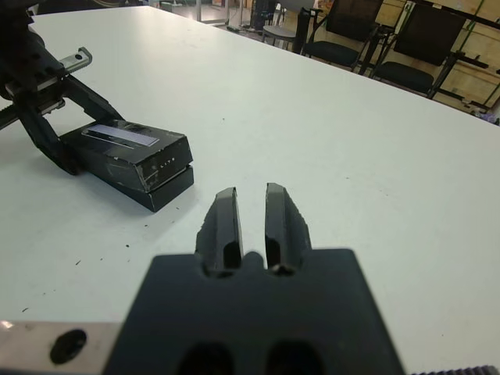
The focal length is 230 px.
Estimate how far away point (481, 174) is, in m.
0.33
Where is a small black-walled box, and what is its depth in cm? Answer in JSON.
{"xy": [143, 160], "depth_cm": 17.3}
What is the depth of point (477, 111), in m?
2.00
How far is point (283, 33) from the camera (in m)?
2.17
